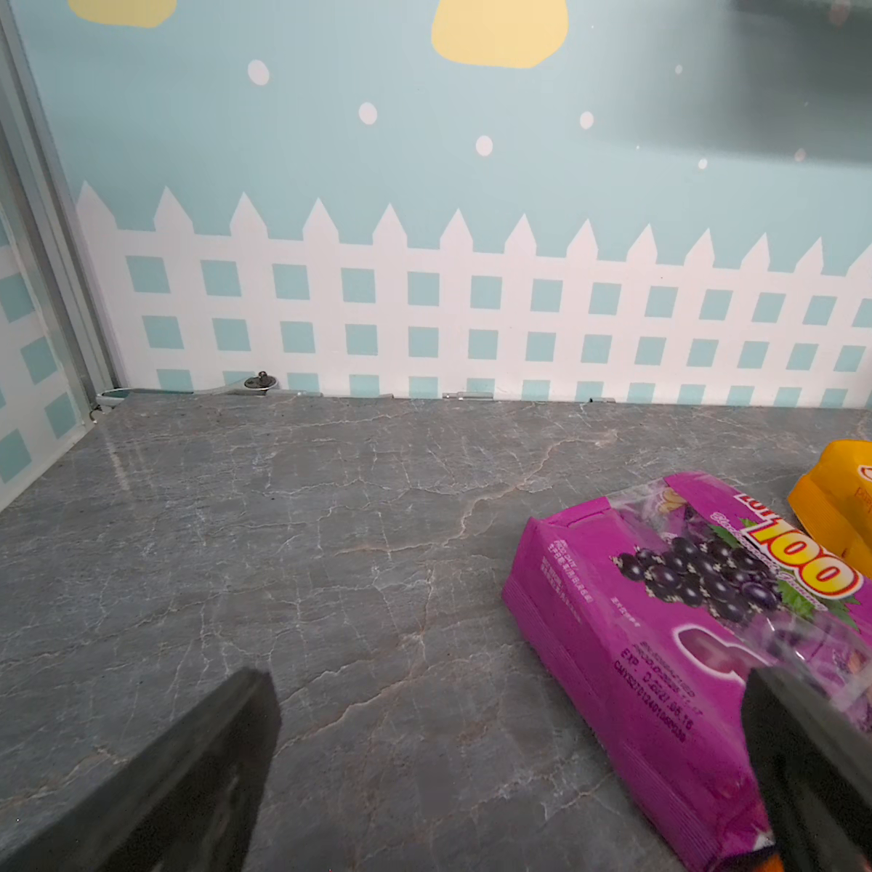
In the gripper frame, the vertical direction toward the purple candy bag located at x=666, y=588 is down.
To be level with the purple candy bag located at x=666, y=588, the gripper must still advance 0.106 metres.
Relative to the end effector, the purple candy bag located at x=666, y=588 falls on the right.
